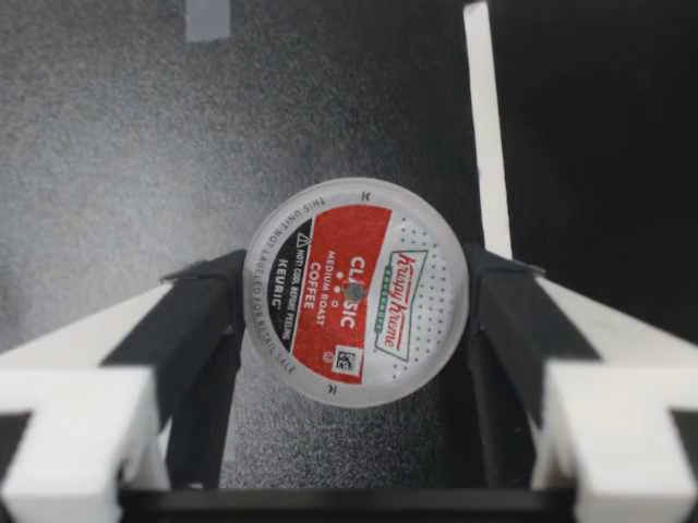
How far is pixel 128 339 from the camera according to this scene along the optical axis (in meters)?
0.079

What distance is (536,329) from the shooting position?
8.0 cm

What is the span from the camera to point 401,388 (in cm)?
12.0

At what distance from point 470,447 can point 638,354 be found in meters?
0.166

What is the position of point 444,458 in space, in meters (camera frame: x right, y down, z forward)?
(0.033, 0.062, 0.231)

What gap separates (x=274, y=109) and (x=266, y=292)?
0.519 feet

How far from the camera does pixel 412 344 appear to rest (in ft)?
0.392

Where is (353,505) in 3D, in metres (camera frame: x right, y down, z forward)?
(0.001, 0.021, 0.063)

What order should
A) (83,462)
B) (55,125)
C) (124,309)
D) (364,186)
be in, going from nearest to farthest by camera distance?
(83,462)
(124,309)
(364,186)
(55,125)

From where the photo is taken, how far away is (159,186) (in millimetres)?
265

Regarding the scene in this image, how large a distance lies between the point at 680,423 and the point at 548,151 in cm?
19.7

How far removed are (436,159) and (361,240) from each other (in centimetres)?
14.0

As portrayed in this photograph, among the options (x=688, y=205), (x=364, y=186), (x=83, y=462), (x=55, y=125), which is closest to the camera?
(x=83, y=462)

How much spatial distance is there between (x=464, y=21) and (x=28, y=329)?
0.201 m

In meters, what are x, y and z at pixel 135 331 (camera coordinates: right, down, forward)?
(-0.025, 0.007, 0.082)

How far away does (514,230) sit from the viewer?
9.51 inches

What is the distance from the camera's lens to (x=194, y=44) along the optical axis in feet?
0.904

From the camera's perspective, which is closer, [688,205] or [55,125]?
[688,205]

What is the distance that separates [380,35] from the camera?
0.867ft

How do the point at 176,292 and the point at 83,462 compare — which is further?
the point at 176,292

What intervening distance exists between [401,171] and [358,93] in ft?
0.117

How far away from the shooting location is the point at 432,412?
0.234m

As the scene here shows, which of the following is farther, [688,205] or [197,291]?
[688,205]
